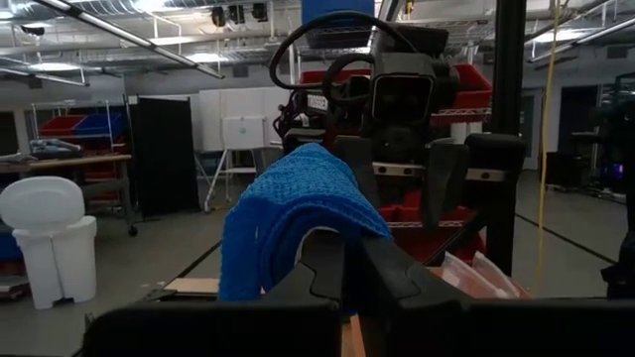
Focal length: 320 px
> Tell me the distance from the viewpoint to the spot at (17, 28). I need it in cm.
Roughly 434 cm from the viewpoint.
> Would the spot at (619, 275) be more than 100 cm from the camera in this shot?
no
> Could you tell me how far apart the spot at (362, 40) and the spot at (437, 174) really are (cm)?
The distance is about 202 cm.
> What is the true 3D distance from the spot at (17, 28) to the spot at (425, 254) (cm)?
Straight line: 590 cm.
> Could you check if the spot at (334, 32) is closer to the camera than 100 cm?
no
